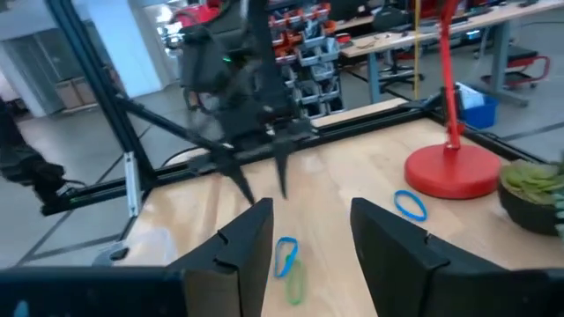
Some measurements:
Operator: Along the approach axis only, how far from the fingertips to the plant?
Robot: About 8.4 inches along the axis.
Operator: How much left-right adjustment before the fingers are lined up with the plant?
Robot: Probably 11.3 inches to the right.
